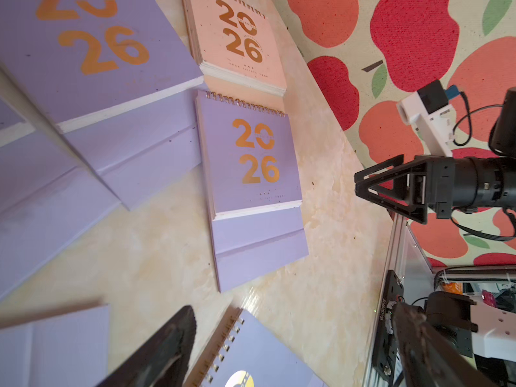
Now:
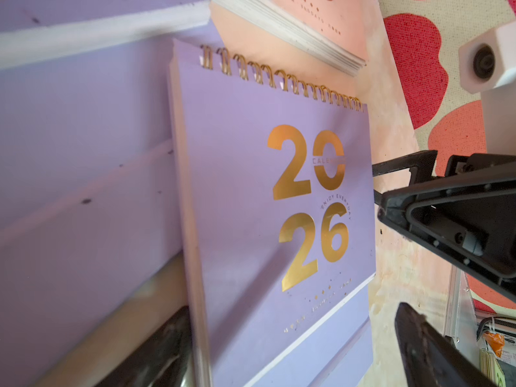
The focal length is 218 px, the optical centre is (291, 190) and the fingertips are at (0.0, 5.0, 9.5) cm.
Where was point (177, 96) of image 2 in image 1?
[198, 107]
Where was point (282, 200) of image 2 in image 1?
[240, 147]
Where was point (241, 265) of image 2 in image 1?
[222, 168]
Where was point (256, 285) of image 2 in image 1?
[229, 176]
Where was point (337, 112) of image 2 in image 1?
[268, 116]
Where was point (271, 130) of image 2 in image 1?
[233, 120]
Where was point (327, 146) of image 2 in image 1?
[263, 130]
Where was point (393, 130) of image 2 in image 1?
[319, 125]
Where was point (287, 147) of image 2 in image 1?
[241, 127]
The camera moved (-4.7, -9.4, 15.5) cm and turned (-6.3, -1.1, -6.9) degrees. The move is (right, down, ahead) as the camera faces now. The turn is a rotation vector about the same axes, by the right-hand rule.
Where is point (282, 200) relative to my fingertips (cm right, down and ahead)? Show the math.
In image 1: (240, 147)
Lens distortion: small
Without the rotation = (240, 147) rotated by (6.3, 1.1, 6.9) degrees = (250, 116)
Disparity in y = 116 - 200 = -84 px
Pixels from centre = 116 - 190 = -74 px
Depth = (focal length * move down - pixels from centre * move ahead) / disparity = (218 * (-9.4) - (-74) * 15.5) / (-84) = (-2049.2 - (-1147)) / (-84) = -902.2 / (-84) = 10.7 cm
Right of the camera = (x - centre x) * depth / focal length = (282 - 291) * 10.7 / 218 = -0.4 cm
Down from the camera = (y - centre y) * depth / focal length = (200 - 190) * 10.7 / 218 = 0.5 cm
From the fingertips = (right, down, depth) - fingertips = (-0.4, 0.5, 10.7) - (0.0, 5.0, 9.5) = (-0.4, -4.5, 1.2) cm
Between the fingers? no
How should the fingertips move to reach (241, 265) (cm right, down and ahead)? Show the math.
In image 1: (222, 168)
Lens distortion: small
Without the rotation = (222, 168) rotated by (6.3, 1.1, 6.9) degrees = (230, 136)
Disparity in y = 136 - 265 = -129 px
Pixels from centre = 136 - 190 = -54 px
Depth = (focal length * move down - pixels from centre * move ahead) / disparity = (218 * (-9.4) - (-54) * 15.5) / (-129) = (-2049.2 - (-837)) / (-129) = -1212.2 / (-129) = 9.4 cm
Right of the camera ≈ -2.2 cm
Down from the camera ≈ 3.0 cm
From the fingertips = (right, down, depth) - fingertips = (-2.2, 3.0, 9.4) - (0.0, 5.0, 9.5) = (-2.2, -2.0, -0.1) cm
Between the fingers? no
